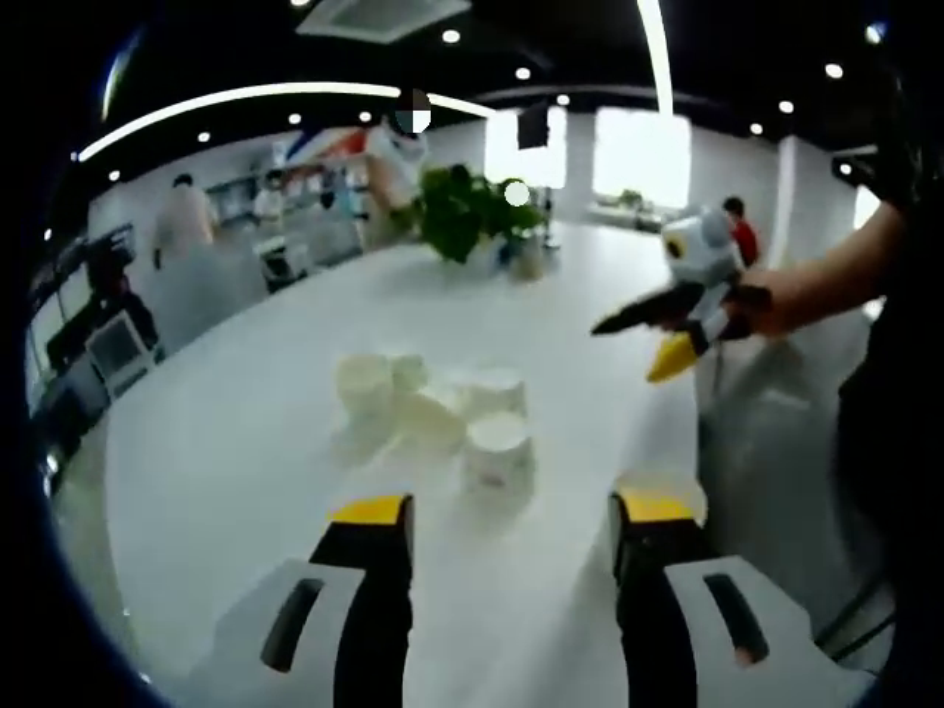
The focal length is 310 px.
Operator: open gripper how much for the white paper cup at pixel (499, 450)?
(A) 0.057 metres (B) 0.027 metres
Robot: A
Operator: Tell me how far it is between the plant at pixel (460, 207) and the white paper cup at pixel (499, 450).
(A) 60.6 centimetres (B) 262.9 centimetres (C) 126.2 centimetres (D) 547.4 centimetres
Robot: A
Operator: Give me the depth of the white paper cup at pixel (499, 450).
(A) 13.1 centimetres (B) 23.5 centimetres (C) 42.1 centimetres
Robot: B
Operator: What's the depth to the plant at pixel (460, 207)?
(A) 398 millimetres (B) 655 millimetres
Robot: B
